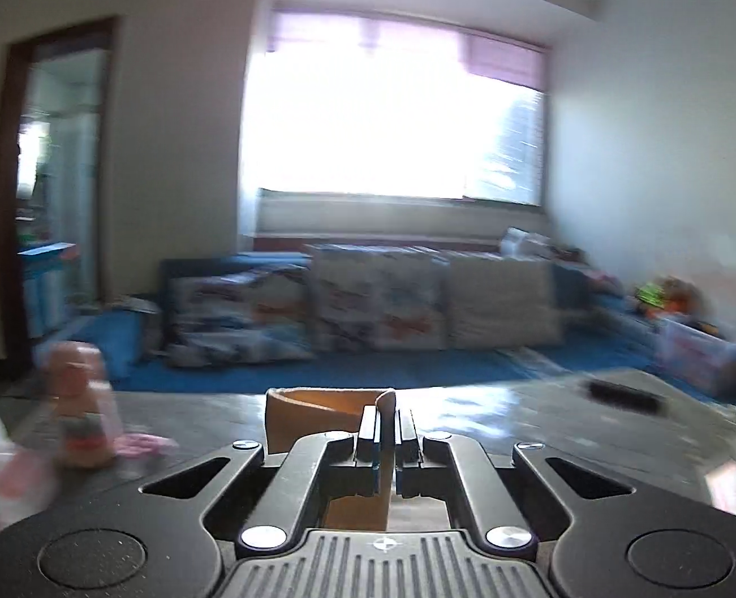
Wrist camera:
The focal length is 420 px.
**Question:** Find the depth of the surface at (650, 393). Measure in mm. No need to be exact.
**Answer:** Somewhere near 540 millimetres.

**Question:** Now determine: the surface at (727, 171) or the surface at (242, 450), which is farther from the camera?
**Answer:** The surface at (727, 171) is further away.

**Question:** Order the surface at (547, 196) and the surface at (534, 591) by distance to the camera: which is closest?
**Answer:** The surface at (534, 591), it seems.

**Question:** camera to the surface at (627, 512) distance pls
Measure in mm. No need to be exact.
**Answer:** 57 millimetres from the camera.

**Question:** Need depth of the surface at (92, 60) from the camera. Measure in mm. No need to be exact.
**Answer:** Depth: 2218 millimetres.

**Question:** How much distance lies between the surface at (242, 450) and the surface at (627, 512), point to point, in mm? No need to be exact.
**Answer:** Roughly 85 millimetres.

